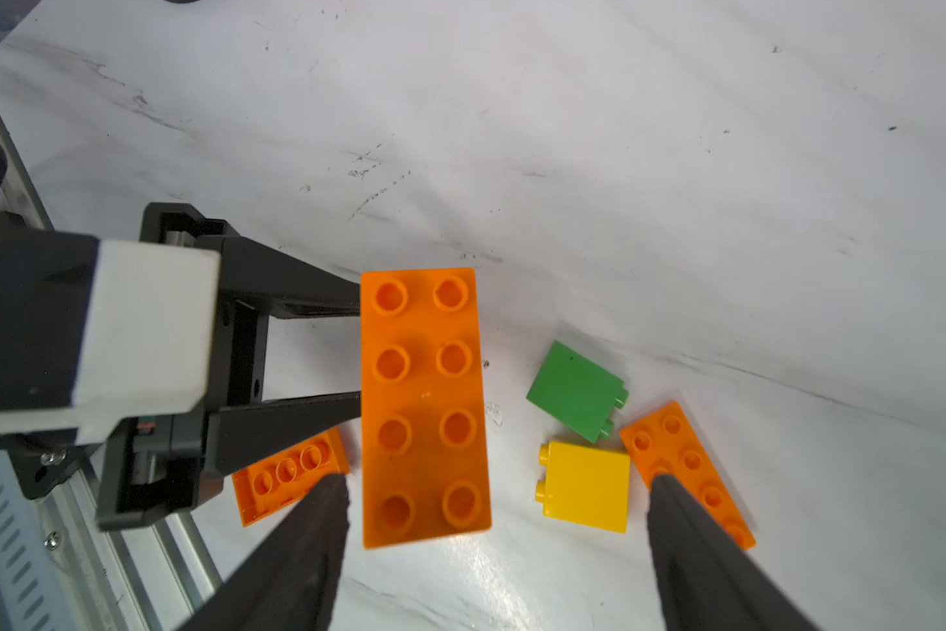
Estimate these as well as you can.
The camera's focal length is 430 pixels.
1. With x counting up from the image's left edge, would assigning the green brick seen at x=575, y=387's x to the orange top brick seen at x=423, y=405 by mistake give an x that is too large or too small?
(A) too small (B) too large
(B) too large
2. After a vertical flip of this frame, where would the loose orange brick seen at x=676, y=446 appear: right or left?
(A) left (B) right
(B) right
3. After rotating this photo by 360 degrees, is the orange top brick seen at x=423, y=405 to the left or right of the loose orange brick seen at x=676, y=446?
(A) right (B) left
(B) left
